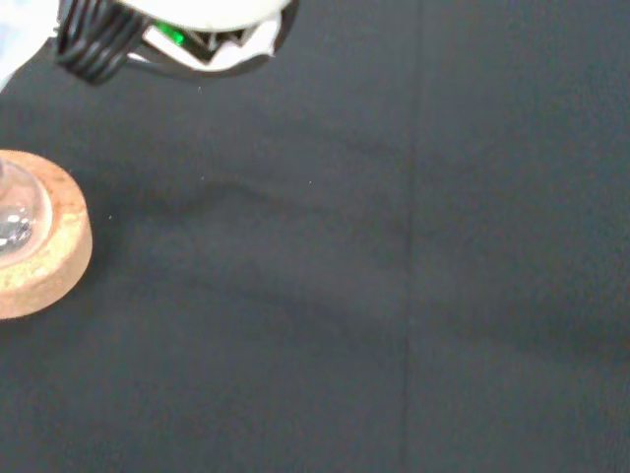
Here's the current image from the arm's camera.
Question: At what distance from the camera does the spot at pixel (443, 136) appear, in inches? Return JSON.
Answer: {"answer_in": 16.6}

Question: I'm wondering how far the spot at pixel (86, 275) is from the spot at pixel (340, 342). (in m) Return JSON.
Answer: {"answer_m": 0.136}

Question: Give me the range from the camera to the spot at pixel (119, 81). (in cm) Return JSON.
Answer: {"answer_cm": 37.8}

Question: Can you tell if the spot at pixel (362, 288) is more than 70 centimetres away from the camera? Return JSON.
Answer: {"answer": false}

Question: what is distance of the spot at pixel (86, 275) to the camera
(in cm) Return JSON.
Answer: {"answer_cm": 31.0}

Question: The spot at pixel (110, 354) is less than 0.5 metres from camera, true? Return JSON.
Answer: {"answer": true}

